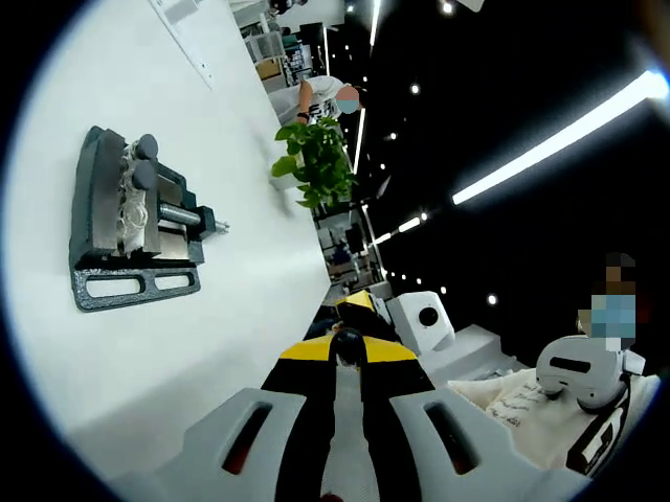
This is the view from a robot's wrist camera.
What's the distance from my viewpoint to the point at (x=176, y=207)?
Around 14.9 cm.
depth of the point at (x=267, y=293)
The point at (x=267, y=293) sits about 41.4 cm away.
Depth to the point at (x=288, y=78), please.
411.9 cm from the camera.
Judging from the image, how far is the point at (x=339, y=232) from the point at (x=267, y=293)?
Roughly 466.9 cm.
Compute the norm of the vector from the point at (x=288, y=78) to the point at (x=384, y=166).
Roughly 334.1 cm in a straight line.
